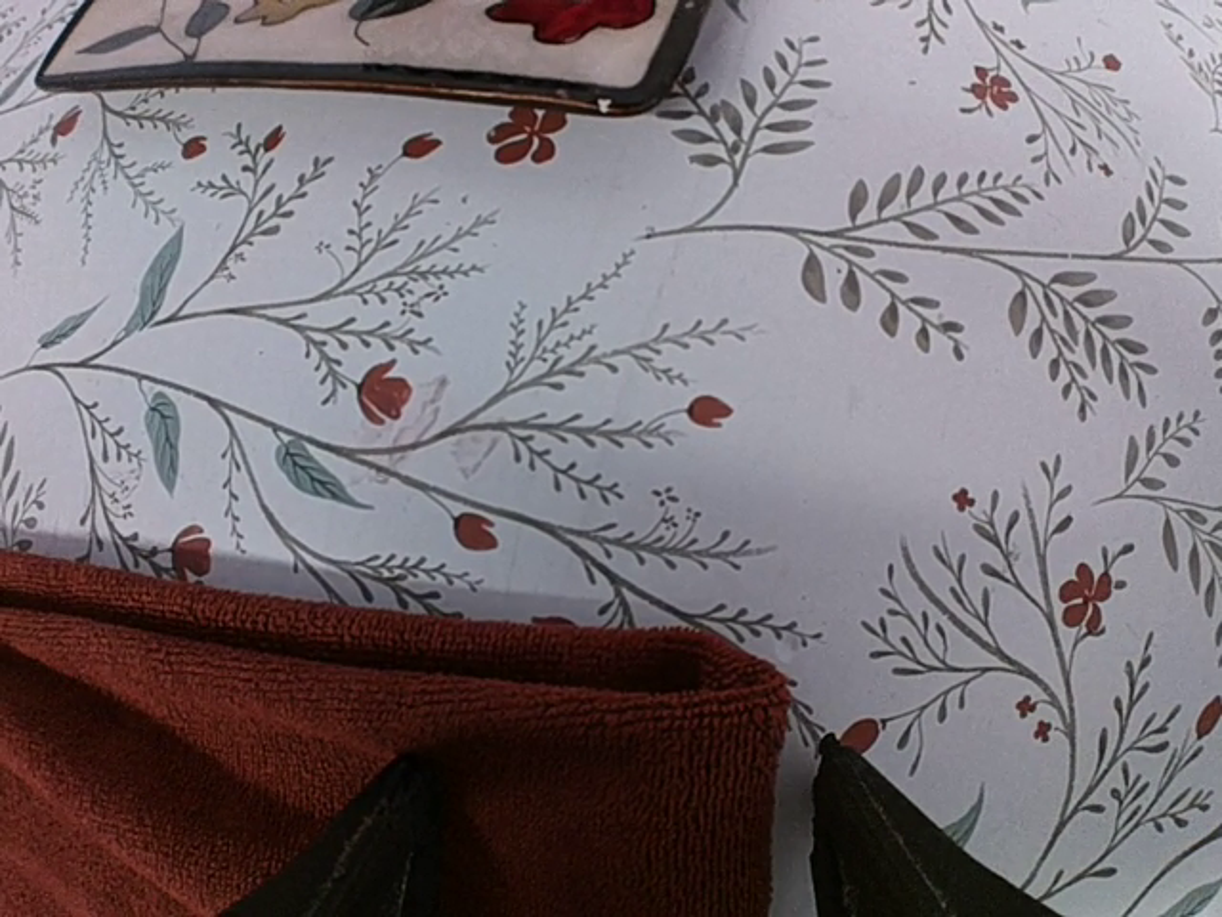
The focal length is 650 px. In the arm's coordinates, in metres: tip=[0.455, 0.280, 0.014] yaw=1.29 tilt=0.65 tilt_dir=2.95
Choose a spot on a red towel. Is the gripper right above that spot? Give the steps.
Red towel: at (188, 726)
Spot straight below the gripper: (622, 787)
Error right in the picture ≈ -0.075 m
Error up in the picture ≈ 0.005 m
Picture right, in the arm's axes = (cos(yaw), sin(yaw)) = (cos(1.29), sin(1.29)) = (0.277, 0.961)
Picture up, in the arm's axes = (-sin(yaw), cos(yaw)) = (-0.961, 0.277)
Move = error right * picture right + error up * picture up = -0.075 * (0.277, 0.961) + 0.005 * (-0.961, 0.277) = (-0.026, -0.071) m
New position = tip + move = (0.455, 0.280) + (-0.026, -0.071) = (0.429, 0.209) m
Distance to move = sqrt((-0.026)^2 + (-0.071)^2) = 0.076 m
Lined up (within 0.02 m)? 0.076 >= 0.02, so no
